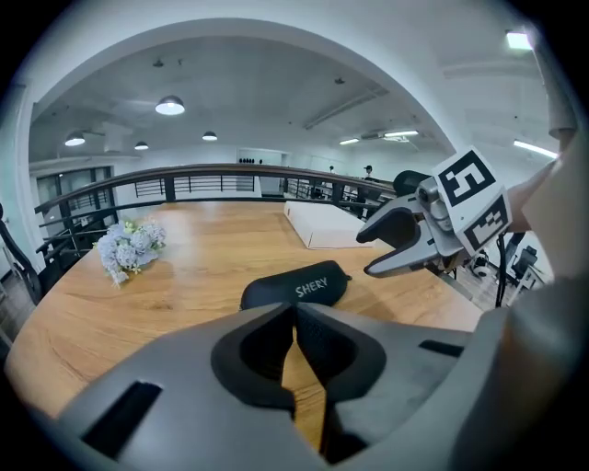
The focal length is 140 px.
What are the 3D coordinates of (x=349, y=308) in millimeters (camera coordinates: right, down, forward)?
(92, 121, 202)

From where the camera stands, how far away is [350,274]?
0.941 feet

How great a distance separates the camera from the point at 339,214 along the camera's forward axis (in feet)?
1.687

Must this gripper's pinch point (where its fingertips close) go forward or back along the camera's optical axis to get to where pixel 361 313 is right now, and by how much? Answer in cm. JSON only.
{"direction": "forward", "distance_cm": 8.4}

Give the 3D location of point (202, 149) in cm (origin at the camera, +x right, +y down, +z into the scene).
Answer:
(-349.1, -327.8, 429.2)

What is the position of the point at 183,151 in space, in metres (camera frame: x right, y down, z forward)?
(-4.112, -3.141, 3.962)

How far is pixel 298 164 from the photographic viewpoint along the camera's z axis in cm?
557.9

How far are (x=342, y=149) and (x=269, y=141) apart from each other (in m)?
3.135

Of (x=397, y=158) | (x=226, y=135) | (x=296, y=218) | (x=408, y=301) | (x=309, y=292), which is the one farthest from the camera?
(x=226, y=135)

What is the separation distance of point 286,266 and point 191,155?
20.664 ft

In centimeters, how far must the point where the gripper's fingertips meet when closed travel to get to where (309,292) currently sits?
5.7

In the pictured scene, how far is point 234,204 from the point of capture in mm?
730

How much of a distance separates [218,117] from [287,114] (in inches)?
94.90

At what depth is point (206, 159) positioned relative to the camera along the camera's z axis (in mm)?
4569

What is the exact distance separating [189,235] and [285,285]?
35.7cm

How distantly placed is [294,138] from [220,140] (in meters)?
2.935

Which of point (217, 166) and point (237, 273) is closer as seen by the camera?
point (237, 273)

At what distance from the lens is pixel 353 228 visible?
1.285 ft

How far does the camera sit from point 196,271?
233 millimetres

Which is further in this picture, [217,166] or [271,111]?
[271,111]

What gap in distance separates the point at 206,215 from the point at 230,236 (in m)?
0.247

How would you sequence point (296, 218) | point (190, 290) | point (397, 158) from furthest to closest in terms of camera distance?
point (397, 158) → point (296, 218) → point (190, 290)

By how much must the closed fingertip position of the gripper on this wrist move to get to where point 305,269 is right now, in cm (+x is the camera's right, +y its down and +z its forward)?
(0.9, -0.4, 8.6)

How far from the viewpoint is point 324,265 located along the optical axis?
0.684ft

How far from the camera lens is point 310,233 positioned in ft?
1.157

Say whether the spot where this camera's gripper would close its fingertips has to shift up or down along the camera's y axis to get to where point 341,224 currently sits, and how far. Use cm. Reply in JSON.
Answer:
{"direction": "up", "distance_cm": 8.6}

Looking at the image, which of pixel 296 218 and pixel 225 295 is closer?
pixel 225 295
